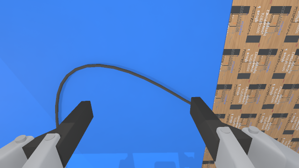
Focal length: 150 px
Please estimate how far the spot at column 237, row 19 lies from the spot at column 284, row 62. [cm]
47.6 centimeters.
depth from camera for the spot at column 295, row 73
[cm]
104.9 centimeters.
Looking at this photo, what's the depth of the spot at column 284, row 62 (cm)?
101.8 centimeters.
Compare the depth of the spot at column 298, row 114 and the spot at column 90, row 99. Which is farther?
The spot at column 298, row 114.
Is the spot at column 219, row 113 further away from the camera than the spot at column 237, row 19?
Yep.
Tell me the distance between the camera and the spot at column 277, row 108. [cm]
115.5 centimeters.
What's the length of the vector from the spot at column 90, row 99 to the spot at column 298, row 114 (cm)?
161.4 centimeters.
